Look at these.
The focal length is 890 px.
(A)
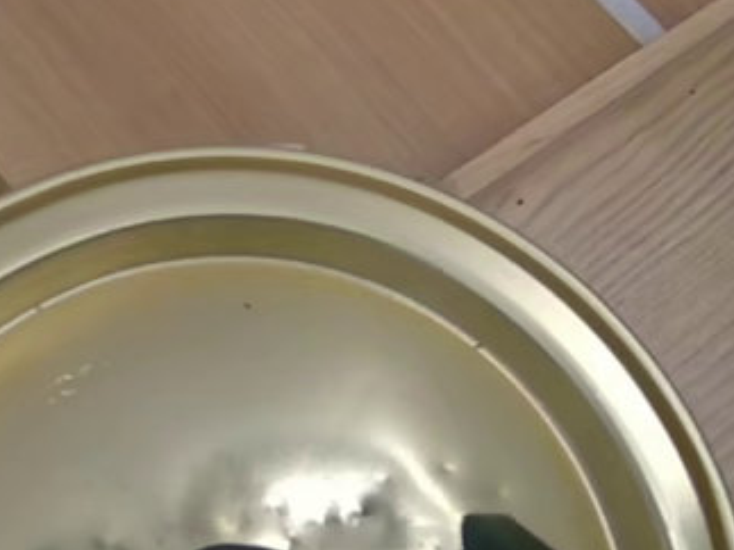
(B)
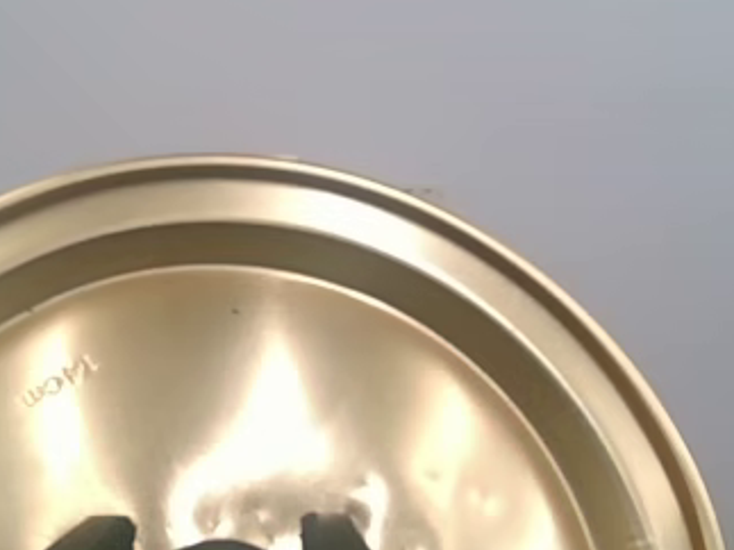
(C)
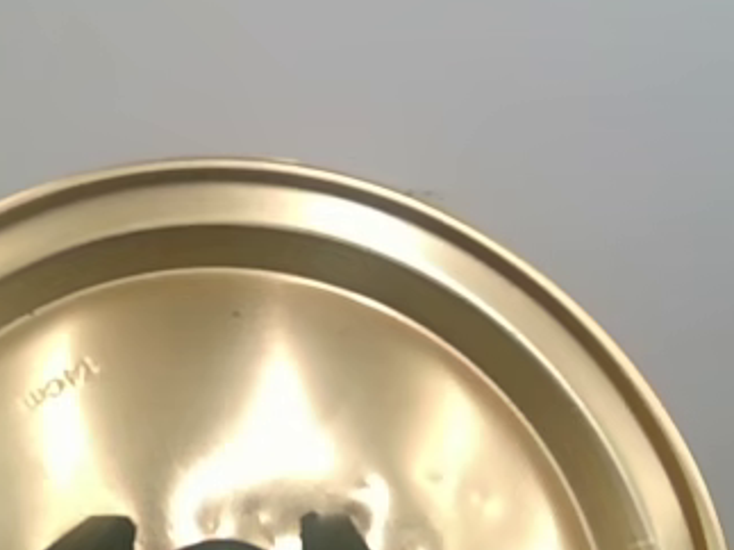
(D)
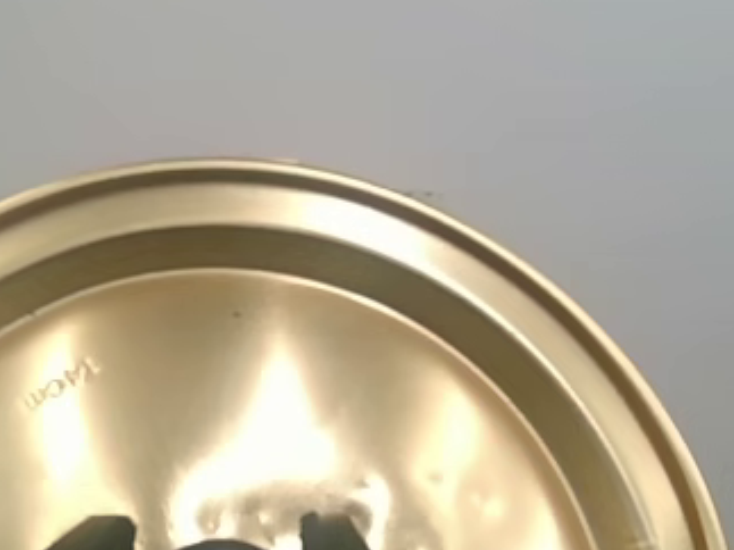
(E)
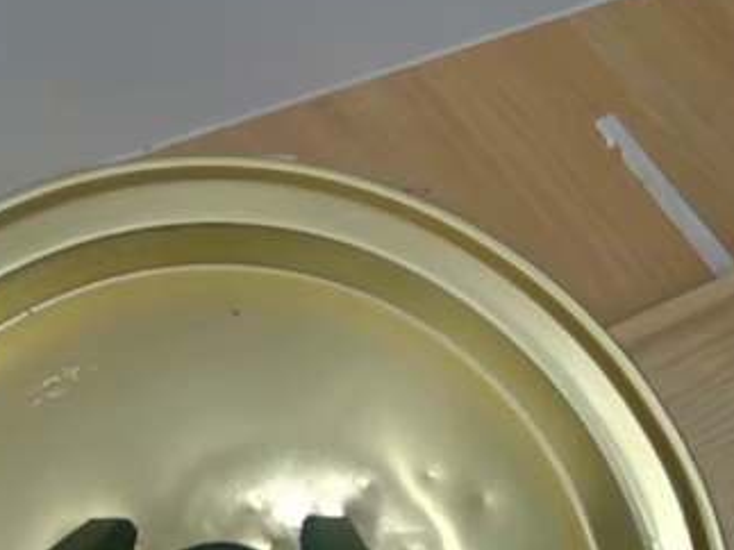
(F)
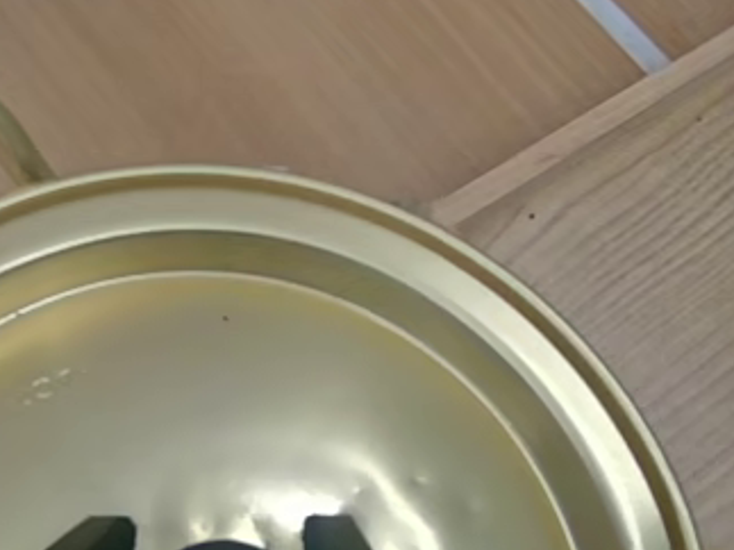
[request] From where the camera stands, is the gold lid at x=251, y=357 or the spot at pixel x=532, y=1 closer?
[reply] The gold lid at x=251, y=357.
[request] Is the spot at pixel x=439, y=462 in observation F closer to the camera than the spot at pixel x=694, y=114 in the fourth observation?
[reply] Yes.
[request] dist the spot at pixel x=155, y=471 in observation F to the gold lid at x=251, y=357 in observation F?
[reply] 2.6 centimetres.
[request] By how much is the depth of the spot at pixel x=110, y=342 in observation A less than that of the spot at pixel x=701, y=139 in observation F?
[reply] 13.9 centimetres.
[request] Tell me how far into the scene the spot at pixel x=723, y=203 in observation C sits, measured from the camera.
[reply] 36.9 centimetres.
